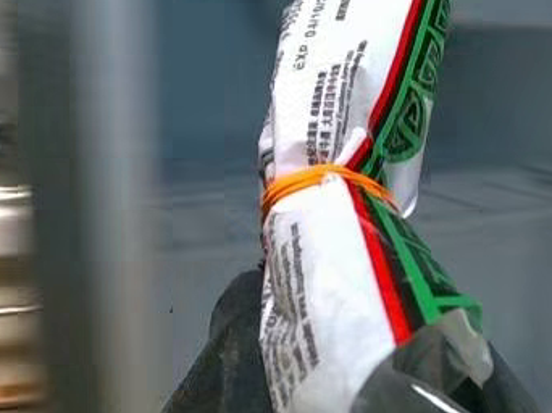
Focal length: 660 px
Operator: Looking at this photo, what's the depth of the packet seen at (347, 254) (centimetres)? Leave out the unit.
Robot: 6.3
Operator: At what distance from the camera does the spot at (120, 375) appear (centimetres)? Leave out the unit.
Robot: 18.7
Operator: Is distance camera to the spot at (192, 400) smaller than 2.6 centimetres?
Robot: No.
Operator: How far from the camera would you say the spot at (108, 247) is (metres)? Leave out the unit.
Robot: 0.180
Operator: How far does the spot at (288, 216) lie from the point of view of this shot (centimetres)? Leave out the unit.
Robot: 7.1
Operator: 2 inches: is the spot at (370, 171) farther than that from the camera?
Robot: Yes.
